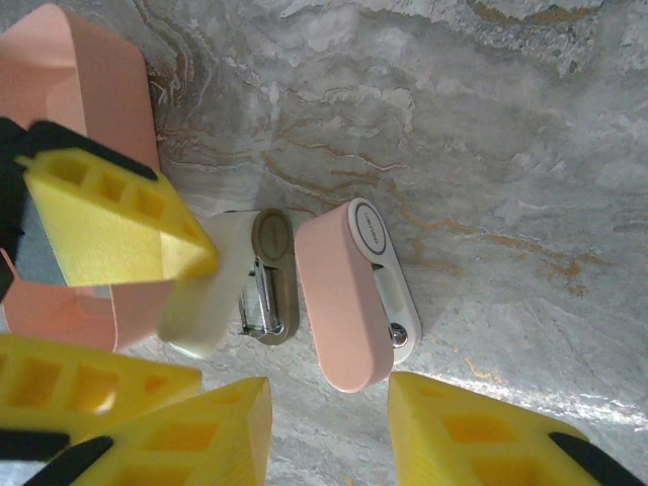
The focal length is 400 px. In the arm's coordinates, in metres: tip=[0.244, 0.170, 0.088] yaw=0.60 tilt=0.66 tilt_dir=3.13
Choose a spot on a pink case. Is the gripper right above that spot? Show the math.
Pink case: pixel (349, 305)
Where the gripper would land: (425, 321)
Offset right in the picture: about -0.015 m
Offset up in the picture: about 0.012 m
Picture right, in the arm's axes = (cos(yaw), sin(yaw)) = (cos(0.60), sin(0.60)) = (0.825, 0.565)
Picture up, in the arm's axes = (-sin(yaw), cos(yaw)) = (-0.565, 0.825)
Move = offset right * picture right + offset up * picture up = -0.015 * (0.825, 0.565) + 0.012 * (-0.565, 0.825) = (-0.019, 0.001) m
New position = tip + move = (0.244, 0.170) + (-0.019, 0.001) = (0.225, 0.171) m
Length of the move = sqrt((-0.019)^2 + 0.001^2) = 0.019 m
Lined up (within 0.02 m)? 0.019 < 0.02, so yes
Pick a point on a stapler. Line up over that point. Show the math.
Stapler: pixel (268, 278)
Where the gripper would land: (425, 321)
Offset right in the picture: about -0.069 m
Offset up in the picture: about 0.013 m
Picture right, in the arm's axes = (cos(yaw), sin(yaw)) = (cos(0.60), sin(0.60)) = (0.825, 0.565)
Picture up, in the arm's axes = (-sin(yaw), cos(yaw)) = (-0.565, 0.825)
Move = offset right * picture right + offset up * picture up = -0.069 * (0.825, 0.565) + 0.013 * (-0.565, 0.825) = (-0.064, -0.028) m
New position = tip + move = (0.244, 0.170) + (-0.064, -0.028) = (0.180, 0.142) m
Length of the move = sqrt((-0.064)^2 + (-0.028)^2) = 0.070 m
Lined up before the move (within 0.02 m)? 0.070 >= 0.02, so no
